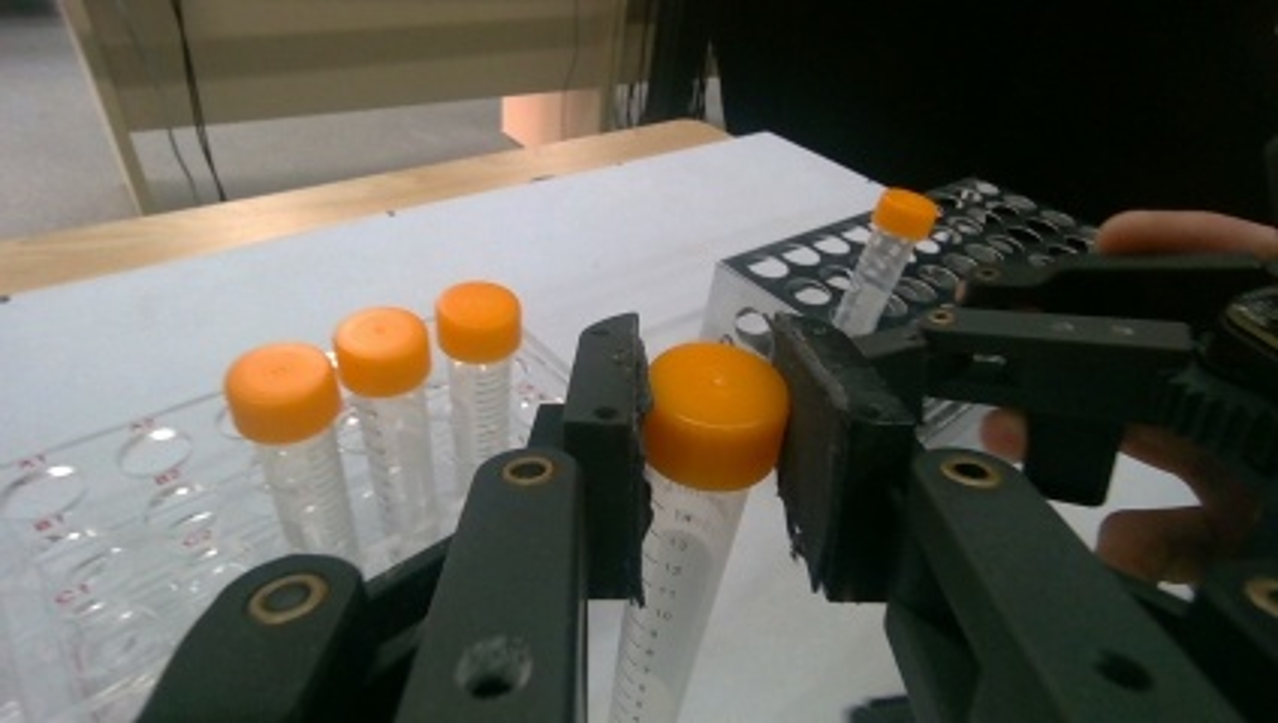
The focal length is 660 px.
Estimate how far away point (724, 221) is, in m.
0.491
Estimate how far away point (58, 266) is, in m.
0.378
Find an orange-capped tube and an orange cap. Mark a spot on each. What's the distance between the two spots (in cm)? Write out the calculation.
Orange-capped tube: at (721, 399), depth ≈ 9.5 cm
Orange cap: at (281, 381), depth ≈ 13.2 cm
Difference in the image plane ≈ 8.4 cm
Depth difference = 13.2 − 9.5 = 3.7 cm
Straight-line distance = √(difference in the image plane² + depth difference²) = √(8.4² + 3.7²) = 9.2 cm
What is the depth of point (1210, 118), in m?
0.816
